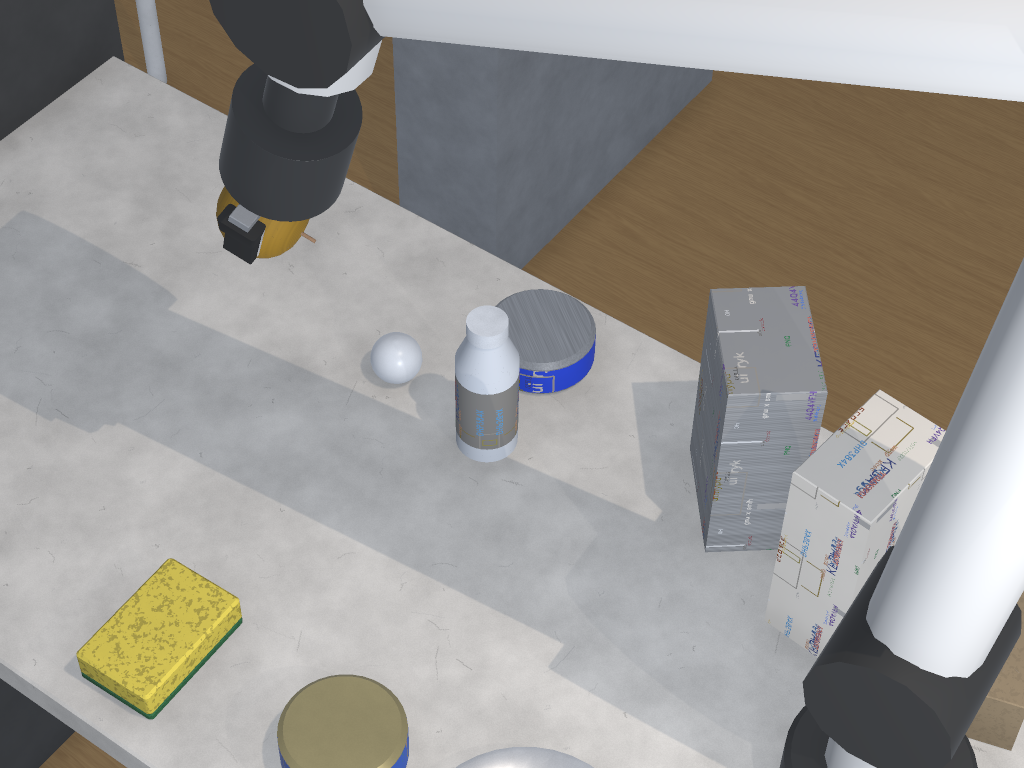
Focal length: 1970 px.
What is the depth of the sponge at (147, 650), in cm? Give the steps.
True size ≈ 10.1 cm
Edge pixels: (108, 693), (210, 582)
Size in pixels = √((210 - 108)² + (693 - 582)²) = 151 px
Distance = focal length · true size / size in pixels = 1970 · 10.1 / 151 = 131.8 cm
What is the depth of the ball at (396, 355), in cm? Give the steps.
True size ≈ 3.9 cm
Edge pixels: (396, 332), (396, 383)
Size in pixels = 383 - 332 = 51 px
Distance = focal length · true size / size in pixels = 1970 · 3.9 / 51 = 150.6 cm
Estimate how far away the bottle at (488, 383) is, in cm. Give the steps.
True size ≈ 4.5 cm
Edge pixels: (455, 383), (518, 383)
Size in pixels = 518 - 455 = 63 px
Distance = focal length · true size / size in pixels = 1970 · 4.5 / 63 = 140.7 cm
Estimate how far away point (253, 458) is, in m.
1.468
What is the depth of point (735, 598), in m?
1.390
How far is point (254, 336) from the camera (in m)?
1.548
